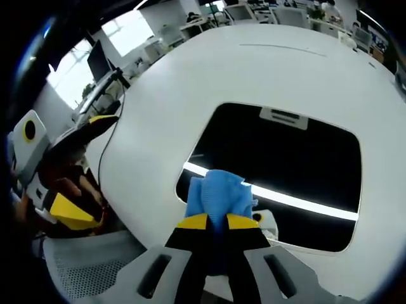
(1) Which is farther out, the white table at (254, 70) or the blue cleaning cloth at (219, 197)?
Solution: the white table
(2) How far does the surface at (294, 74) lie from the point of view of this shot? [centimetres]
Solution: 19.6 centimetres
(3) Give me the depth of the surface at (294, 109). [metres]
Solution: 0.161 metres
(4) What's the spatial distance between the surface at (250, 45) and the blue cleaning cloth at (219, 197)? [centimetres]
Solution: 46.0 centimetres
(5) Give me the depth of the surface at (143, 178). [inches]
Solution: 7.5 inches
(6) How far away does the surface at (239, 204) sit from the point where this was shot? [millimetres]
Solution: 114 millimetres
